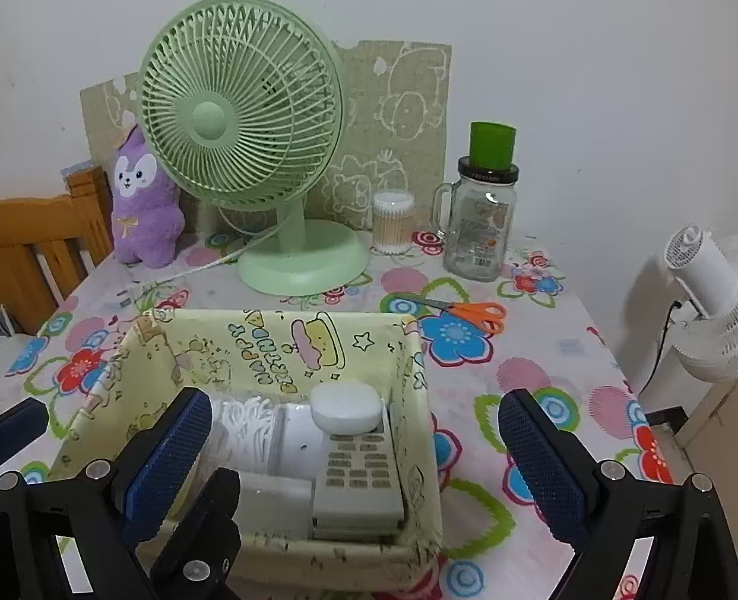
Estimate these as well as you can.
Input: Quick one: depth of the grey-white remote located at (357,477)?
(a) 329 millimeters (b) 101 millimeters (c) 182 millimeters (d) 593 millimeters
Output: (c) 182 millimeters
Input: Quick one: depth of the white round disc located at (348,407)?
(a) 518 millimeters (b) 223 millimeters (c) 340 millimeters (d) 147 millimeters
Output: (b) 223 millimeters
Input: Quick one: depth of the green desk fan located at (238,109)?
(a) 544 millimeters (b) 255 millimeters (c) 120 millimeters
Output: (b) 255 millimeters
Input: Quick one: depth of the yellow fabric basket located at (262,343)?
(a) 244 millimeters (b) 1370 millimeters (c) 434 millimeters (d) 771 millimeters
Output: (a) 244 millimeters
Input: Quick one: depth of the white frilly roll located at (244,423)?
(a) 503 millimeters (b) 250 millimeters
Output: (b) 250 millimeters
Input: Quick one: depth of pixel (238,196)?
(a) 331 millimeters (b) 103 millimeters (c) 58 millimeters (d) 185 millimeters
Output: (a) 331 millimeters
Input: distance camera pixel (543,282)
(a) 249 millimeters (b) 1398 millimeters (c) 786 millimeters (d) 442 millimeters
Output: (d) 442 millimeters
Input: Which is nearer in depth, pixel (360,126) or pixel (365,356)?
(a) pixel (365,356) (b) pixel (360,126)
Output: (a) pixel (365,356)
